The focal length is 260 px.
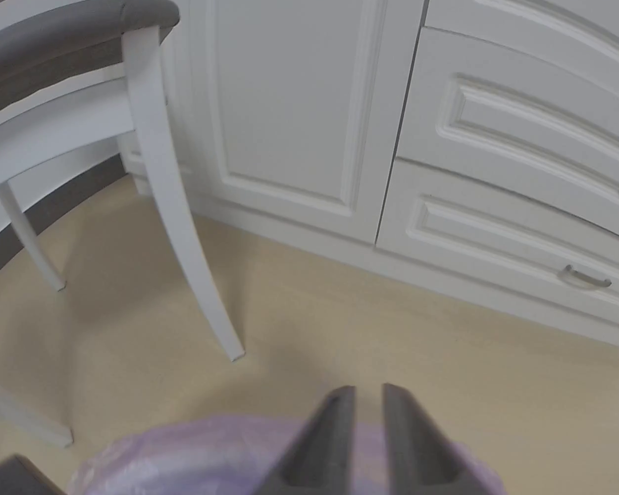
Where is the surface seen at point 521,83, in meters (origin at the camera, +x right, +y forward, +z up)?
(0.246, 0.212, 0.208)

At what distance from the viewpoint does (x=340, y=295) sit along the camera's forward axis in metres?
0.495

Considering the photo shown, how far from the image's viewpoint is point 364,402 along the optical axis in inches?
13.27

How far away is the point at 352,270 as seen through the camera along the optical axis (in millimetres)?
545

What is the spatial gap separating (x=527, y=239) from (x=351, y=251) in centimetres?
33.3

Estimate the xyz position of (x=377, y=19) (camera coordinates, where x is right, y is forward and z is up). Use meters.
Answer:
(0.072, 0.257, 0.294)

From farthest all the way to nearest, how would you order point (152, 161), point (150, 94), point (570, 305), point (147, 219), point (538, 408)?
point (147, 219) → point (570, 305) → point (538, 408) → point (152, 161) → point (150, 94)

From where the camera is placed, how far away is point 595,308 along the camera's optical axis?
0.989ft

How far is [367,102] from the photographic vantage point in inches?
13.03

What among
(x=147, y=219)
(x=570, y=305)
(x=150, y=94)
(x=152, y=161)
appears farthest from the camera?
(x=147, y=219)

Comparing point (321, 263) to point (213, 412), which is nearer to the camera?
point (213, 412)

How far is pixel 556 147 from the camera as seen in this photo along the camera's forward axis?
227mm

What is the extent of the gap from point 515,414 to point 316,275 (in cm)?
45.5

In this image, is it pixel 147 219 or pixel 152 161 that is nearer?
pixel 152 161

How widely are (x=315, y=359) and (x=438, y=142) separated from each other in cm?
37.9

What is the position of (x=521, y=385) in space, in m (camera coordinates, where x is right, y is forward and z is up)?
(0.359, 0.315, -0.246)

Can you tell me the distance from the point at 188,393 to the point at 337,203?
39.8cm

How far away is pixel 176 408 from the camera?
1.079 feet

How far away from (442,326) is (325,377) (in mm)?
241

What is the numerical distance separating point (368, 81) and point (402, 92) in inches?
1.95

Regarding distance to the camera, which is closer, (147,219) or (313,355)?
(313,355)

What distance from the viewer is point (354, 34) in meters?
0.281

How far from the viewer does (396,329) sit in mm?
431
